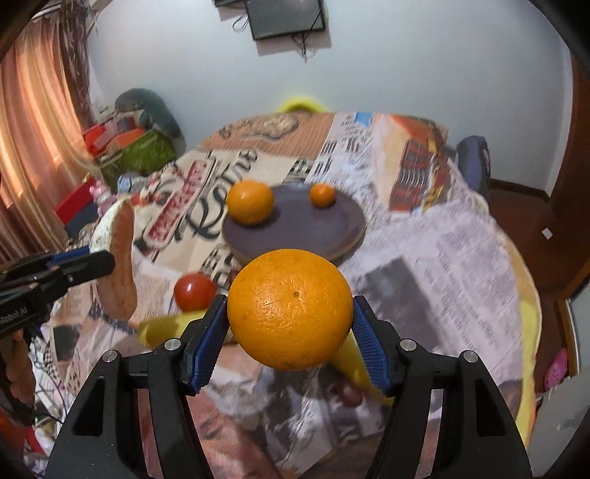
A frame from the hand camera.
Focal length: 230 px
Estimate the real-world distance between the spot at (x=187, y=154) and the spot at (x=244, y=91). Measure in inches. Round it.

38

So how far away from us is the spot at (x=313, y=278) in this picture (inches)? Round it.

4

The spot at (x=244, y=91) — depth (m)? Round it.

1.15

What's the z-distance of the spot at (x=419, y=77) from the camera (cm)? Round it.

85

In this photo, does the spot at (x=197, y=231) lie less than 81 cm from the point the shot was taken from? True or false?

true

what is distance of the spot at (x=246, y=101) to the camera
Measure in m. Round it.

1.20

